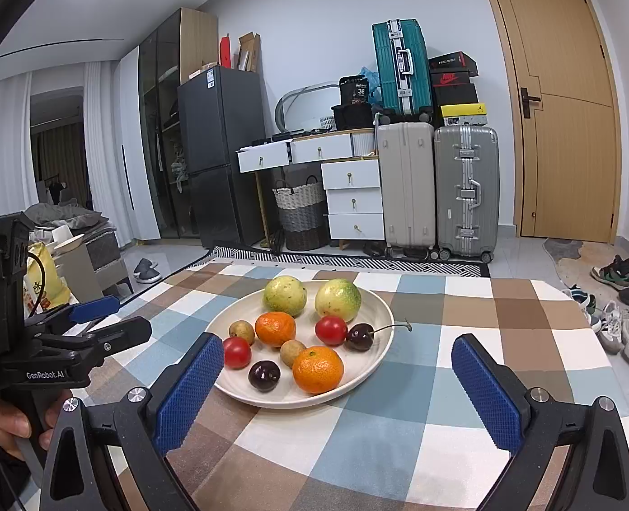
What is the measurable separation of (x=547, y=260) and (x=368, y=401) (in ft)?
7.340

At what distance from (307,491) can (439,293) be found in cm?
34.4

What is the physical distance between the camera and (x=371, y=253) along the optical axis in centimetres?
214.4

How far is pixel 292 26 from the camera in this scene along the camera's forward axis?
7.509 feet

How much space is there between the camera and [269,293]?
38.6 cm

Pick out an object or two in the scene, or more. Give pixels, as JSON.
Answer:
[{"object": "wooden door", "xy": [564, 105]}, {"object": "curtain", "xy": [98, 163]}]

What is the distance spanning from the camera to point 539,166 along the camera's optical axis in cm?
189.2

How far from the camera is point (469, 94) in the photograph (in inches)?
61.98

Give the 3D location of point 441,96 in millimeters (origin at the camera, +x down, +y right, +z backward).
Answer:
(-1208, 923, -1668)

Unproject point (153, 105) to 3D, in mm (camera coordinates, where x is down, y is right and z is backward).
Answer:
(-2187, -2404, -3125)

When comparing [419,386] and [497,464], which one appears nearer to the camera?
[497,464]

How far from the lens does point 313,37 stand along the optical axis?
7.376 feet

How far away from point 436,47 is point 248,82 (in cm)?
201.5

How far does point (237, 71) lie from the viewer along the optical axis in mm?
2462

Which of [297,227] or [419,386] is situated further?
[297,227]

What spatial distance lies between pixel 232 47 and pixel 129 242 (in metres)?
3.377

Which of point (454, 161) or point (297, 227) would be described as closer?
point (454, 161)

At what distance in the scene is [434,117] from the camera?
1.772 m
